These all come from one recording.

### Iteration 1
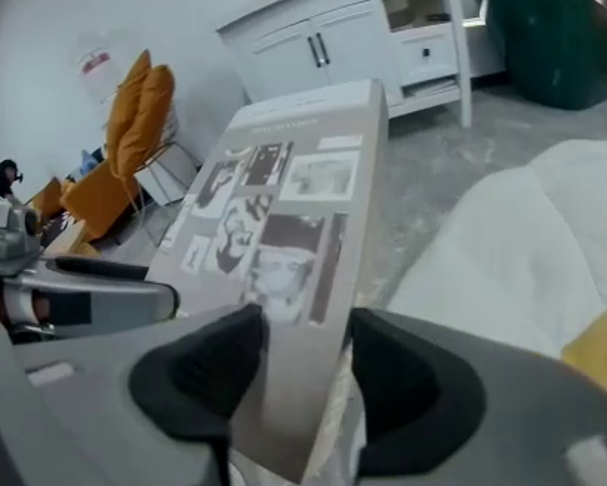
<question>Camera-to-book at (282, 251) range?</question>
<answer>11.6 centimetres.</answer>
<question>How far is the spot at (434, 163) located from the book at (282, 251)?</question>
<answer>86.8 centimetres.</answer>
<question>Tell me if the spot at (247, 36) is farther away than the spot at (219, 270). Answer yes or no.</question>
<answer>Yes.</answer>

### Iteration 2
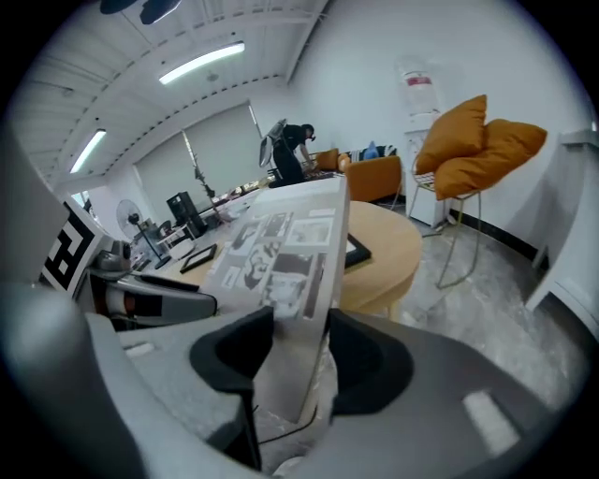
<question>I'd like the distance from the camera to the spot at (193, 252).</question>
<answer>218.9 centimetres.</answer>
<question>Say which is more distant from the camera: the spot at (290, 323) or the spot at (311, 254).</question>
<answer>The spot at (311, 254).</answer>
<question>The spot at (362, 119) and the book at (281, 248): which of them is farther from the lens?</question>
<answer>The spot at (362, 119).</answer>
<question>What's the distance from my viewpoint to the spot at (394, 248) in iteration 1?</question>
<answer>62.0 centimetres.</answer>
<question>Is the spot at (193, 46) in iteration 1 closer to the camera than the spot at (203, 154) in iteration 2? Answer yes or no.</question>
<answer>Yes.</answer>
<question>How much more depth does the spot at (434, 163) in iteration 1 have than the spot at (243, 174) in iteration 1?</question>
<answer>60.8 centimetres.</answer>
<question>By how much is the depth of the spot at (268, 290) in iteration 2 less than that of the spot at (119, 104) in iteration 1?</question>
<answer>59.4 centimetres.</answer>
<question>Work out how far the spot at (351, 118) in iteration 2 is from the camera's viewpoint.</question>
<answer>154.7 centimetres.</answer>
